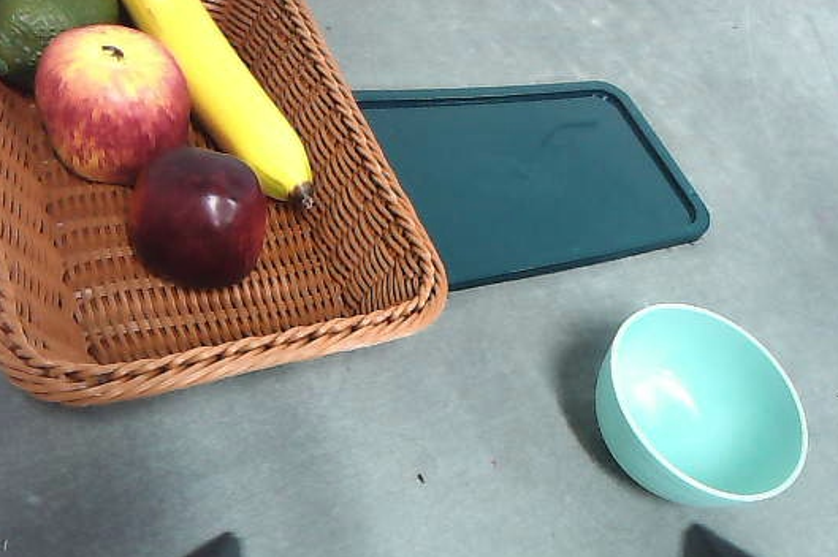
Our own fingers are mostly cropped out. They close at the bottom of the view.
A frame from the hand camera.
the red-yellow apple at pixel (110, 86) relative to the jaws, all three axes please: left: 162 mm, then up: 80 mm, then forward: 249 mm
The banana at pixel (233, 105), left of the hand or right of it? left
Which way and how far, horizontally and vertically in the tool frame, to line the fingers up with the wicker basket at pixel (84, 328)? left: 178 mm, then down: 26 mm
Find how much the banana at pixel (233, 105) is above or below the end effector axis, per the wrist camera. up: 72 mm
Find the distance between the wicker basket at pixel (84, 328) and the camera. about 336 mm
